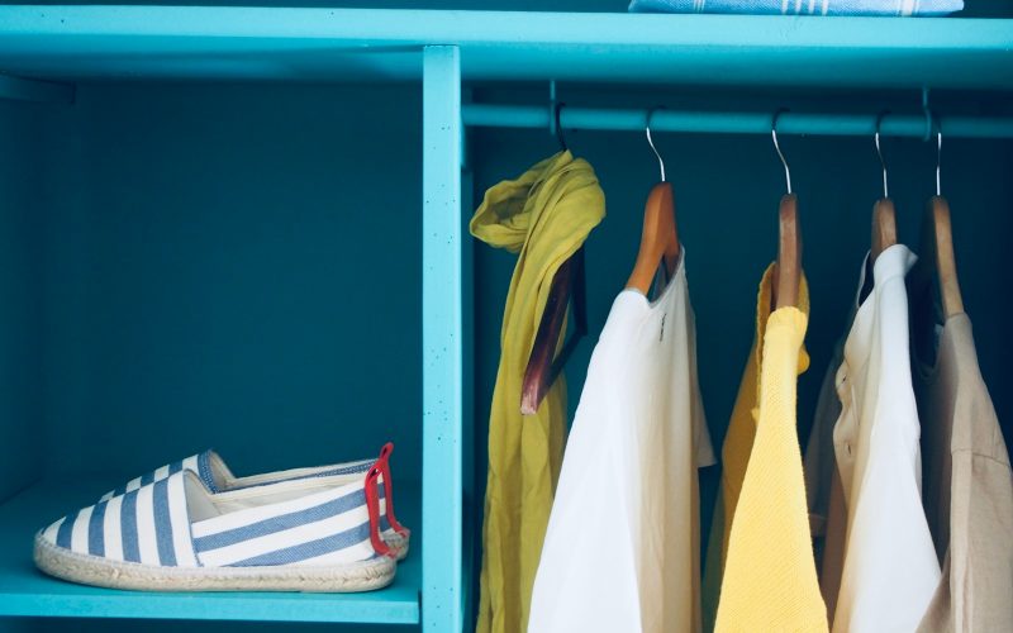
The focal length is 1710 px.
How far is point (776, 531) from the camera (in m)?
1.114
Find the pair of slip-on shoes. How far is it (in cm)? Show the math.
Pixel: (236, 529)
Endpoints: (36, 542), (398, 522)
Size in the image = √((398 − 36)² + (542 − 522)²) = 363 px
Actual size ≈ 26.3 cm
Depth = focal length × actual size ÷ size in the image = 1710 × 26.3 ÷ 363 = 123.9 cm
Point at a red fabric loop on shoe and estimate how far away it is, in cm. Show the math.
Pixel: (375, 512)
Endpoints: (370, 469), (380, 555)
Size in the image = √((380 − 370)² + (555 − 469)²) = 87 px
Actual size ≈ 6.3 cm
Depth = focal length × actual size ÷ size in the image = 1710 × 6.3 ÷ 87 = 123.8 cm
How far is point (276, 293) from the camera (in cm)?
151.4
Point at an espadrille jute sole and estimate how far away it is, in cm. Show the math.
Pixel: (210, 576)
Endpoints: (36, 564), (393, 579)
Size in the image = √((393 − 36)² + (579 − 564)²) = 357 px
Actual size ≈ 25.6 cm
Depth = focal length × actual size ÷ size in the image = 1710 × 25.6 ÷ 357 = 122.6 cm
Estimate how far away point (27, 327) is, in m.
1.484
